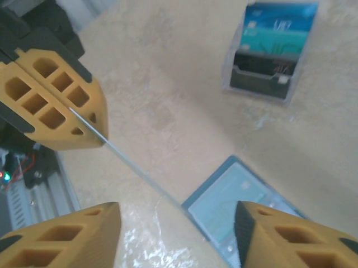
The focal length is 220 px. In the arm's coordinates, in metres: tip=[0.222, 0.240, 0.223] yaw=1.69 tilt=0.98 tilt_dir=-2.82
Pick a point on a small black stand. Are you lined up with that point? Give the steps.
Small black stand: pixel (271, 50)
Going straight down, the gripper lands at: (228, 235)
Error right in the image: about 0.091 m
Error up in the image: about 0.241 m
Image right, in the arm's axes = (cos(yaw), sin(yaw)) = (cos(1.69), sin(1.69)) = (-0.119, 0.993)
Image up, in the arm's axes = (-sin(yaw), cos(yaw)) = (-0.993, -0.119)
Move = error right * image right + error up * image up = 0.091 * (-0.119, 0.993) + 0.241 * (-0.993, -0.119) = (-0.250, 0.062) m
New position = tip + move = (0.222, 0.240) + (-0.250, 0.062) = (-0.028, 0.302) m
Distance to move = sqrt((-0.250)^2 + 0.062^2) = 0.258 m
Lined up (within 0.02 m)? 0.258 >= 0.02, so no
